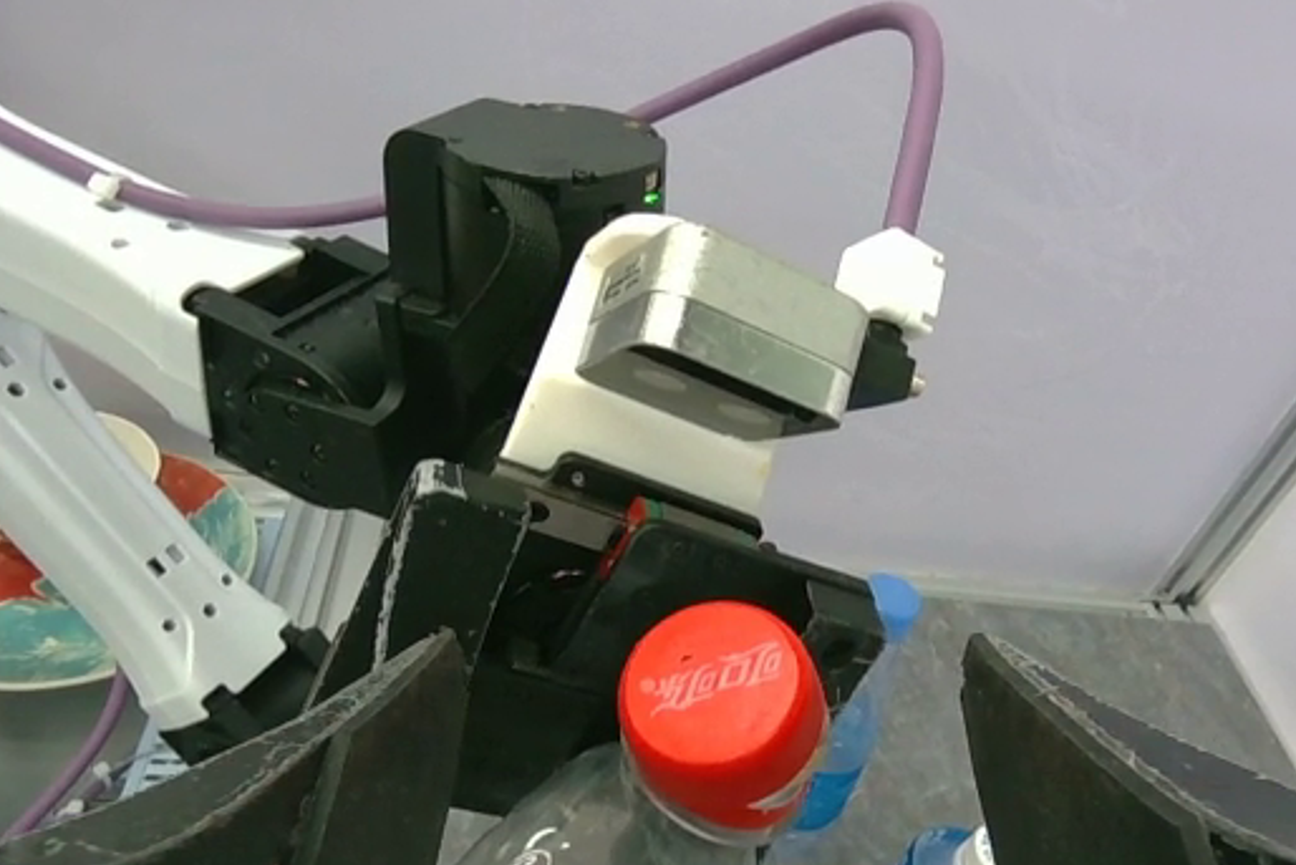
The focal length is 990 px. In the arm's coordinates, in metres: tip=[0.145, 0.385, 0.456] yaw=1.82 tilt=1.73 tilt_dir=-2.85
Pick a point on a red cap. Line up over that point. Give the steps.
Red cap: pixel (722, 699)
Going straight down, the gripper lands at: (714, 669)
Error right in the image: about 0.000 m
Error up in the image: about -0.009 m
Image right, in the arm's axes = (cos(yaw), sin(yaw)) = (cos(1.82), sin(1.82)) = (-0.247, 0.969)
Image up, in the arm's axes = (-sin(yaw), cos(yaw)) = (-0.969, -0.247)
Move = error right * image right + error up * image up = 0.000 * (-0.247, 0.969) + (-0.009) * (-0.969, -0.247) = (0.009, 0.002) m
New position = tip + move = (0.145, 0.385) + (0.009, 0.002) = (0.154, 0.387) m
Length of the move = sqrt(0.009^2 + 0.002^2) = 0.009 m
Lined up before the move (within 0.02 m)? 0.009 < 0.02, so yes
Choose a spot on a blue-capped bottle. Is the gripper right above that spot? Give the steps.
Blue-capped bottle: pixel (850, 742)
Going straight down, the gripper lands at: (714, 669)
Error right in the image: about 0.152 m
Error up in the image: about 0.241 m, after correcting for the viewing angle (in raw pixels, the point is below the landing spot)
Image right, in the arm's axes = (cos(yaw), sin(yaw)) = (cos(1.82), sin(1.82)) = (-0.247, 0.969)
Image up, in the arm's axes = (-sin(yaw), cos(yaw)) = (-0.969, -0.247)
Move = error right * image right + error up * image up = 0.152 * (-0.247, 0.969) + 0.241 * (-0.969, -0.247) = (-0.271, 0.088) m
New position = tip + move = (0.145, 0.385) + (-0.271, 0.088) = (-0.126, 0.473) m
Length of the move = sqrt((-0.271)^2 + 0.088^2) = 0.285 m
Lined up (within 0.02 m)? 0.285 >= 0.02, so no
